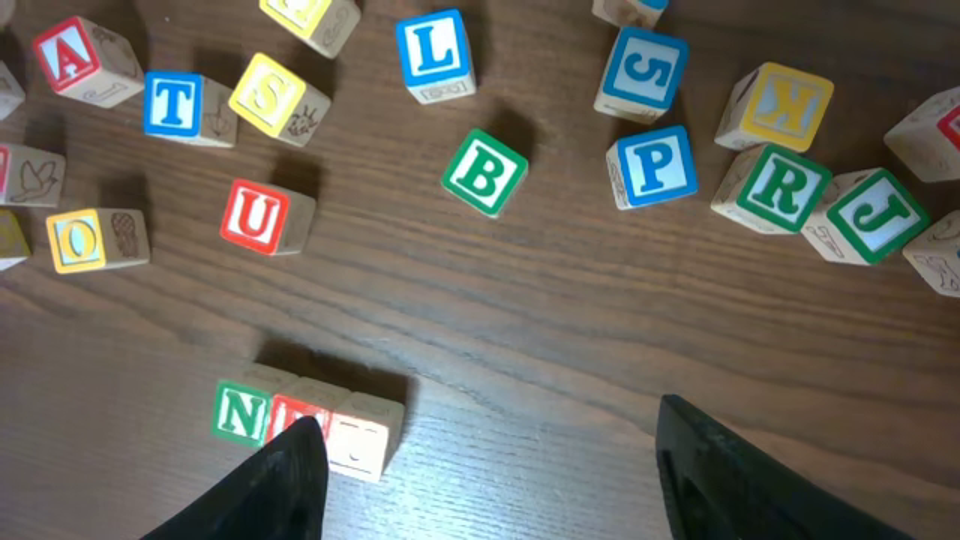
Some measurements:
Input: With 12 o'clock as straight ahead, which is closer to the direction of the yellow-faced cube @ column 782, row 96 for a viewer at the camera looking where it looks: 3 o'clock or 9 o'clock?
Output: 3 o'clock
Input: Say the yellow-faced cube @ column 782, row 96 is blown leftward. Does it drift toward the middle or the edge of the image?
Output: the middle
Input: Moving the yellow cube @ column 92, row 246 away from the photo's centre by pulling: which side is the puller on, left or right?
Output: left
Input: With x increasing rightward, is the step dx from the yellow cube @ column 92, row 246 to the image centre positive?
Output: yes
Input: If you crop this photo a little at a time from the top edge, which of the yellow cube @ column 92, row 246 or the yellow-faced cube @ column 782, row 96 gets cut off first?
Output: the yellow-faced cube
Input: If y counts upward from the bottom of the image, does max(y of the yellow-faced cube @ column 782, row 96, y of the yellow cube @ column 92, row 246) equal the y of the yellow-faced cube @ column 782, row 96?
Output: yes
